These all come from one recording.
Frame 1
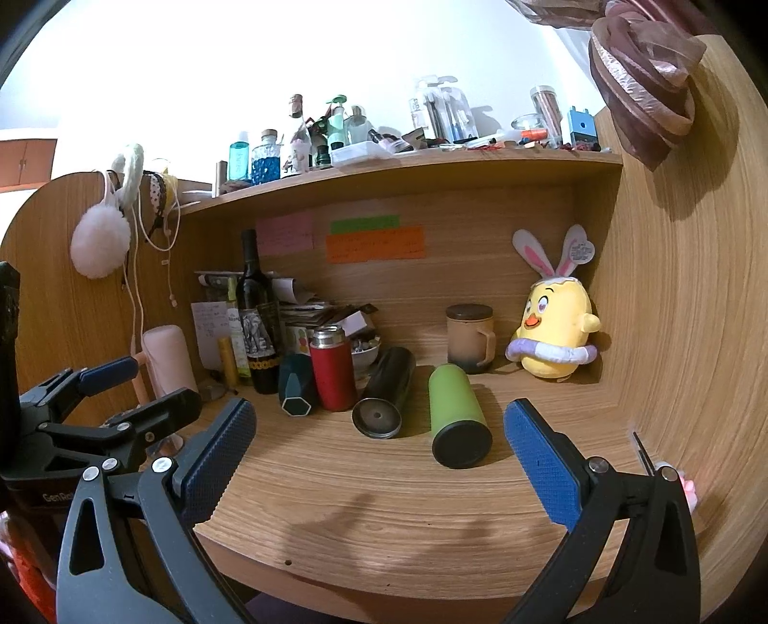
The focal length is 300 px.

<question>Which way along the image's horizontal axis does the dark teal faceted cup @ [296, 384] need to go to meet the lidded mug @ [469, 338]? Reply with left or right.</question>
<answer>Right.</answer>
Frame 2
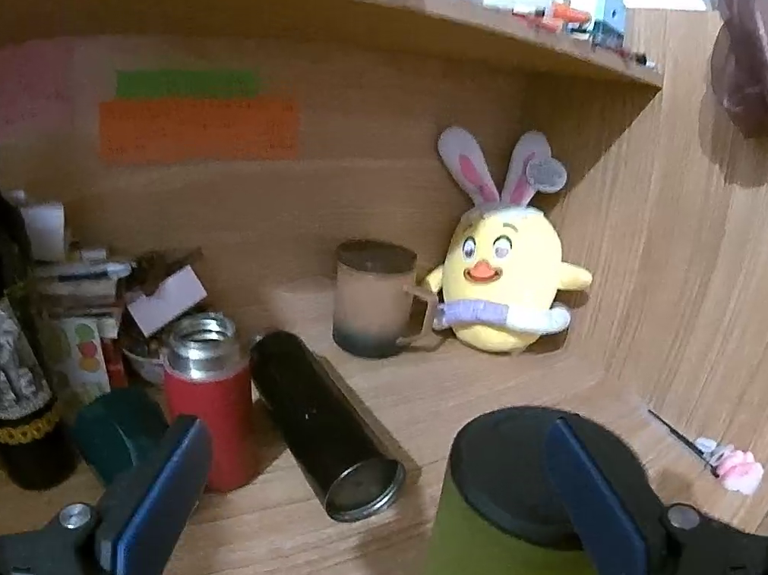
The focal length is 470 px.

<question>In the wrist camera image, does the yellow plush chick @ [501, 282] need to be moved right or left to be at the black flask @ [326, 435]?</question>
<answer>Left.</answer>
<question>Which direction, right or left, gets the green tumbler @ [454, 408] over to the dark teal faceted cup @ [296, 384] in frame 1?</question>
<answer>Left.</answer>
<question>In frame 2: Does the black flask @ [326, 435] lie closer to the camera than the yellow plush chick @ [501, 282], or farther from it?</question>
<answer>Closer.</answer>
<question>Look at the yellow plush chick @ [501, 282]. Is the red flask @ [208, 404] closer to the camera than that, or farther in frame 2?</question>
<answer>Closer.</answer>
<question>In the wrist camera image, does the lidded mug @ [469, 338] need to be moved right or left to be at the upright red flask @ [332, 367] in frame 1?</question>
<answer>Left.</answer>
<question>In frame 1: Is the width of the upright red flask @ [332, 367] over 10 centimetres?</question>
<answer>Nope.</answer>
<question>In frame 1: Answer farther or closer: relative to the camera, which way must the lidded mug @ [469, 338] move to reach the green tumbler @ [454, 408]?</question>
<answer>Closer.</answer>
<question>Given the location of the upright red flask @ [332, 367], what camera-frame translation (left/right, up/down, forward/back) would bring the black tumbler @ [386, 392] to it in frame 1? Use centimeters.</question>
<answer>Left by 7.7 centimetres, up by 2.4 centimetres and forward by 4.5 centimetres.</answer>
